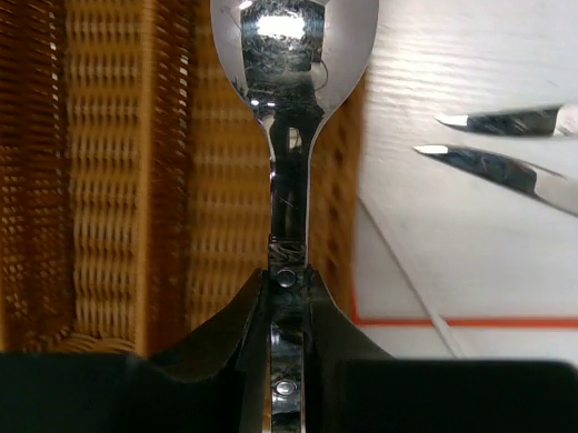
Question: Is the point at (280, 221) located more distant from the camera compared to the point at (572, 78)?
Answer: Nope

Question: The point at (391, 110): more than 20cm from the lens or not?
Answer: Yep

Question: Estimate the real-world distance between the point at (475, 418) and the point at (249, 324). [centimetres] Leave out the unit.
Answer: 6.9

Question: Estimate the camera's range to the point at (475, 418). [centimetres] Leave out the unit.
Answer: 3.0

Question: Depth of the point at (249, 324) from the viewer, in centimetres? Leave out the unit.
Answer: 9.4

